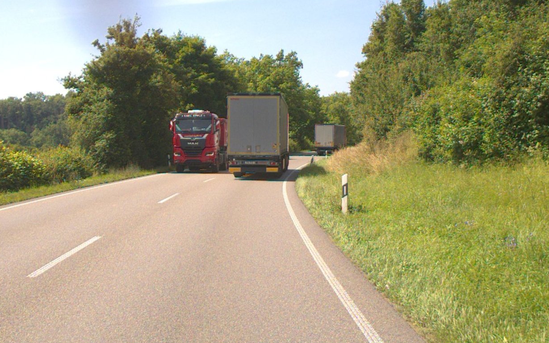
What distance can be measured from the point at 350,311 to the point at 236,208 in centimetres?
1193

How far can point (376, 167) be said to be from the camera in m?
26.5

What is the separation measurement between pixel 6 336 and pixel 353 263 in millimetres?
5186

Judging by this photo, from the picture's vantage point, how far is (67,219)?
15.2 meters

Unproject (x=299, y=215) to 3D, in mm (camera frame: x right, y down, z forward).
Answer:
(581, 969, 16993)

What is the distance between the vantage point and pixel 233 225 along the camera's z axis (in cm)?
1443

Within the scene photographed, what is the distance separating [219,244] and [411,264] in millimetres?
3977

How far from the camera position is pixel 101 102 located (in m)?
43.2

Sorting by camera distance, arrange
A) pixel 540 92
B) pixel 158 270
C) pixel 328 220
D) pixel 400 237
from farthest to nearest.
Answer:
pixel 540 92
pixel 328 220
pixel 400 237
pixel 158 270

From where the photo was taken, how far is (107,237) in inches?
483

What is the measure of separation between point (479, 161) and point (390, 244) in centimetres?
1184

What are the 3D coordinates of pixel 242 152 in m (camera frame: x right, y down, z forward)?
(-1.48, -0.86, 33.48)

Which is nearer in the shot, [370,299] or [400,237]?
[370,299]

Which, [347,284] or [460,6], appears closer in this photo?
[347,284]

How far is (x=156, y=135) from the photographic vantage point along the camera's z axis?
52.0 meters

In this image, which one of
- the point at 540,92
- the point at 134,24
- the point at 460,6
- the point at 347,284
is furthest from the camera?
the point at 134,24

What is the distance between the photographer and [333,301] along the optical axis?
7366 millimetres

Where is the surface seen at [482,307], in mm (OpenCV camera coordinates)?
(1874, 1163, 6647)

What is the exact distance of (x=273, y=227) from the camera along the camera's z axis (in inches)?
560

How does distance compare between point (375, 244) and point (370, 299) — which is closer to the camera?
point (370, 299)

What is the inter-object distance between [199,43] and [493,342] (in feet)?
217

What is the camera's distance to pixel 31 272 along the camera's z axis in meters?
8.97

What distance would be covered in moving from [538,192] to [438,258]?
6.30 m
